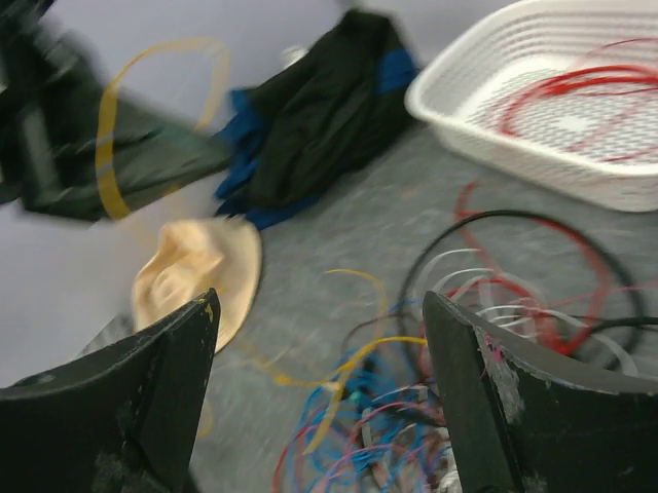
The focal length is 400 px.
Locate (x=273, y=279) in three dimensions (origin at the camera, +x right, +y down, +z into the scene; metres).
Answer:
(-0.077, 0.047, 0.584)

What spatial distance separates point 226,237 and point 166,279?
112 millimetres

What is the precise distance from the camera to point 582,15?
1.635ft

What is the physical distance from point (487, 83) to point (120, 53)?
0.543 metres

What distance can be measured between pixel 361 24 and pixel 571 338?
0.493 metres

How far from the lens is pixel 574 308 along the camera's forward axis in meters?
0.366

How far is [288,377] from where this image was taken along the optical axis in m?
0.473

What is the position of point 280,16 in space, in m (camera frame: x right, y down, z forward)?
(-0.083, -0.407, 0.703)

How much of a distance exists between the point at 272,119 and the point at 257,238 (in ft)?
0.631

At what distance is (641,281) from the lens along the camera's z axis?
1.157 ft

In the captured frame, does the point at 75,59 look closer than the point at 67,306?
Yes

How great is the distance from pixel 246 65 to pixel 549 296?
60.0 cm

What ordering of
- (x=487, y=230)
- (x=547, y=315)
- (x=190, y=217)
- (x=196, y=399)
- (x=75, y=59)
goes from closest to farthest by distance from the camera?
1. (x=196, y=399)
2. (x=75, y=59)
3. (x=547, y=315)
4. (x=487, y=230)
5. (x=190, y=217)

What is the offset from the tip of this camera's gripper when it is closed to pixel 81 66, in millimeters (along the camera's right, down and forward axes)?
(-123, -113, 54)

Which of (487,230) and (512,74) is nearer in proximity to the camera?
(487,230)

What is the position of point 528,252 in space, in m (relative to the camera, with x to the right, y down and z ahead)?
(0.213, 0.005, 0.421)

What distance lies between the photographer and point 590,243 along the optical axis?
1.273 feet

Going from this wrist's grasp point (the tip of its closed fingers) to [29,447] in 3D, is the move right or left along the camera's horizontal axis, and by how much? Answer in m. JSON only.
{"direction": "left", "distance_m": 0.039}

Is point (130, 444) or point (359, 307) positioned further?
point (359, 307)

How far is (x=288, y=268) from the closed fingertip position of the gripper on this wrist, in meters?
0.439

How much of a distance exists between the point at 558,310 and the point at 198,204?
0.598 m

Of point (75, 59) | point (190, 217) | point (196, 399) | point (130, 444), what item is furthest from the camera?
point (190, 217)

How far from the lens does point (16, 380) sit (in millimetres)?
663

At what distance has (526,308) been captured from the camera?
1.242 ft

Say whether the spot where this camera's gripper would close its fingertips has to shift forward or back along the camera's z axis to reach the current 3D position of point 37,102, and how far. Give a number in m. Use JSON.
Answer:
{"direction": "forward", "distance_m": 0.039}

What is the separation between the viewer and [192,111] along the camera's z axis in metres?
0.674

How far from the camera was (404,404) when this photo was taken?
379 mm
